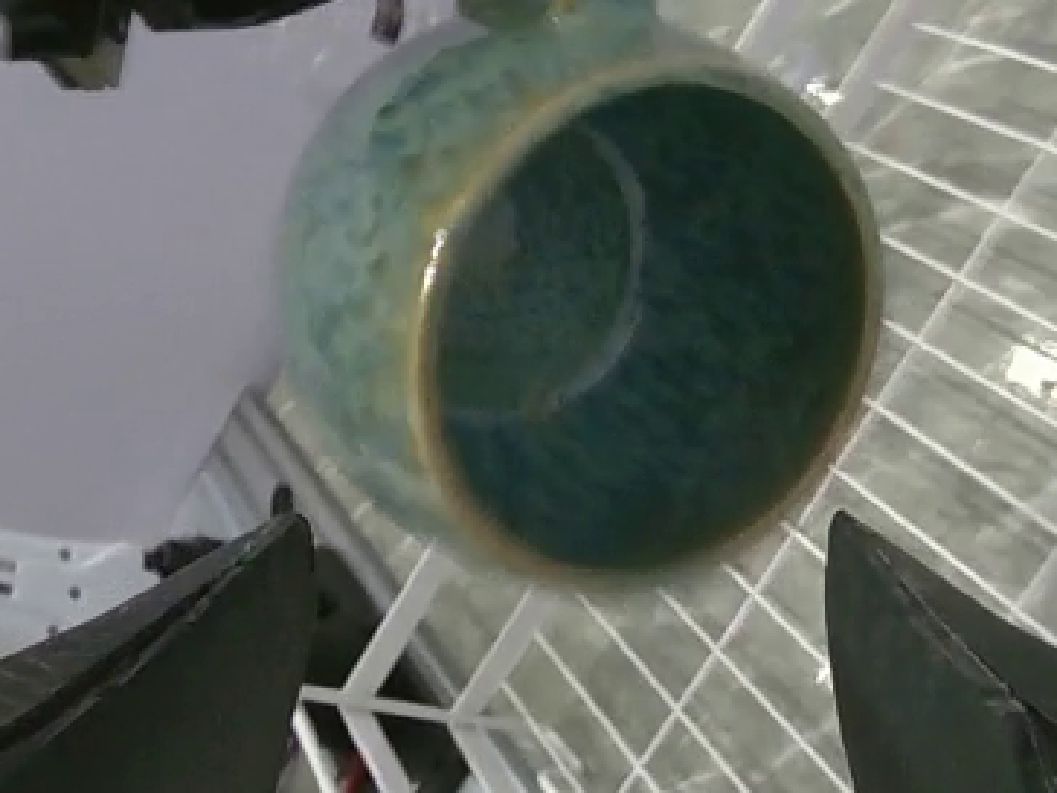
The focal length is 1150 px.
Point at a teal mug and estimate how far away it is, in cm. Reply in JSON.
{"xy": [576, 248], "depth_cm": 23.6}
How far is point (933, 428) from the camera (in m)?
0.43
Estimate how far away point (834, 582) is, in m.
0.14
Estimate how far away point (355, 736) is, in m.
0.53
